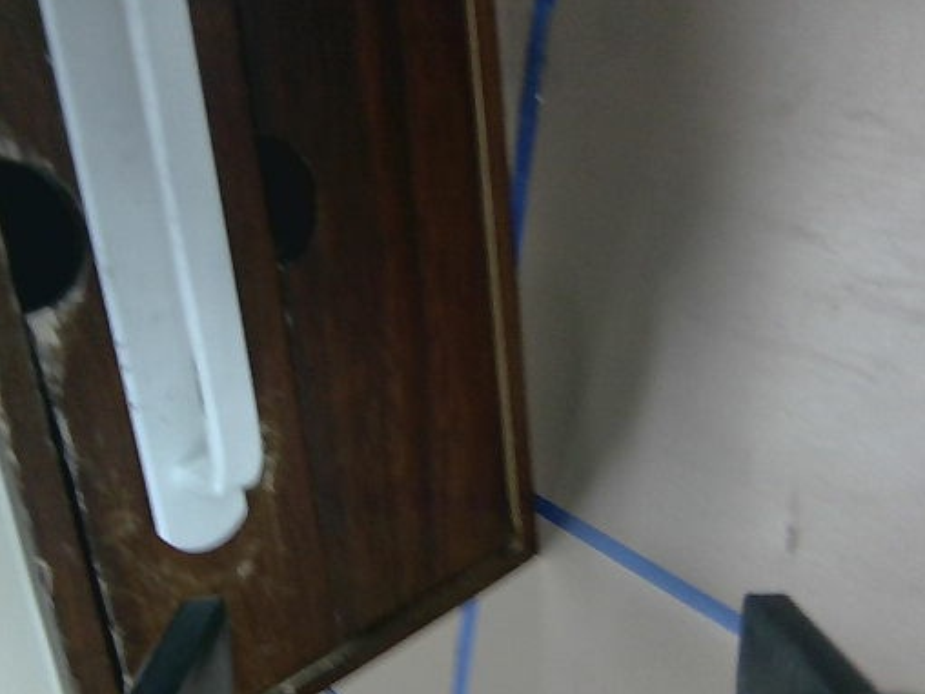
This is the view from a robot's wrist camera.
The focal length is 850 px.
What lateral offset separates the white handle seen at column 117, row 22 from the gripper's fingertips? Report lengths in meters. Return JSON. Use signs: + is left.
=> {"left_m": 0.091}
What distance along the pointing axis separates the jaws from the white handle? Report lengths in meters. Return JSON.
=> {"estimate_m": 0.084}
